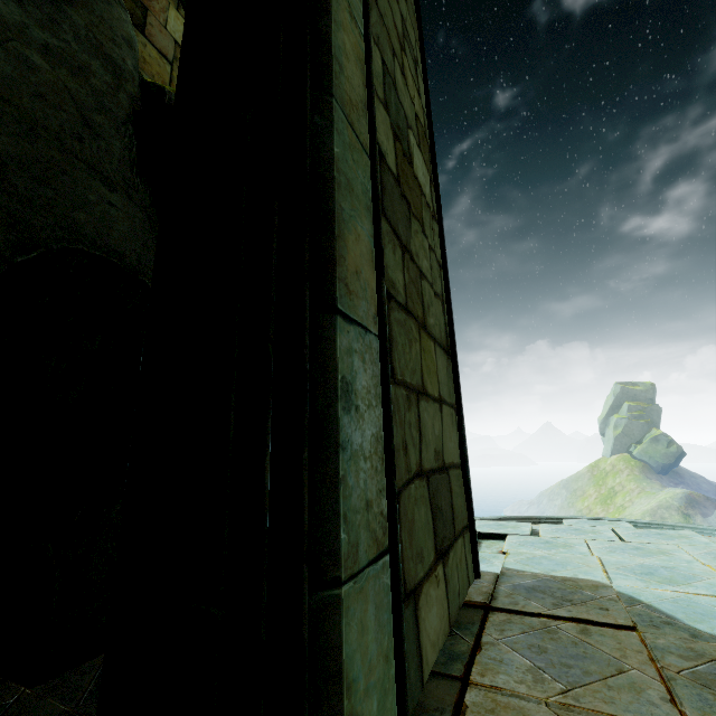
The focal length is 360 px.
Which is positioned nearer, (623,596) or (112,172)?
(623,596)

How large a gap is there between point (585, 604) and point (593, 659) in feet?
2.37

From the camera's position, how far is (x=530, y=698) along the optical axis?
167 cm

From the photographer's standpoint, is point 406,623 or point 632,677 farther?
point 632,677

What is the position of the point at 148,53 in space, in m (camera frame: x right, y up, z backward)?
(-3.57, 5.19, -6.09)

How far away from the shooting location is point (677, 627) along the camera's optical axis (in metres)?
2.28

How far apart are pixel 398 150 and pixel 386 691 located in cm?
305

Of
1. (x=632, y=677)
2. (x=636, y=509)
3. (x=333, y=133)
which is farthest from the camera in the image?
(x=636, y=509)

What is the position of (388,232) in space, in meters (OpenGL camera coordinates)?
(0.18, 0.75, -2.14)

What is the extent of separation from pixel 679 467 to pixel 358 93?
82.4 meters

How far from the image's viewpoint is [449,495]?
263cm

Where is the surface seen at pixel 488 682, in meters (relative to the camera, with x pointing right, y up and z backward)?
(0.65, -1.62, -1.79)

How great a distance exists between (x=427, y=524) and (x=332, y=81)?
2.26 meters

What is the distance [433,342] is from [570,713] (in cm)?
212

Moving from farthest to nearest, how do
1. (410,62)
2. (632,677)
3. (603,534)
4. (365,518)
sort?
(603,534)
(410,62)
(632,677)
(365,518)

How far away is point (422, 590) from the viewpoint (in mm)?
1802

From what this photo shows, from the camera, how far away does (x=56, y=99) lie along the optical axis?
9.21ft

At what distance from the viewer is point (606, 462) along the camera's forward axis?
64.2 meters

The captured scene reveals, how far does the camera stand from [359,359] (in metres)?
1.38

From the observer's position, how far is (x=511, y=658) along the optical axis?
1.99 metres

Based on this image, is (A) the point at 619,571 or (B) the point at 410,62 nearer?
(A) the point at 619,571

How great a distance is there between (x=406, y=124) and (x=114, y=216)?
2.53m

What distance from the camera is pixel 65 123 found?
281 cm
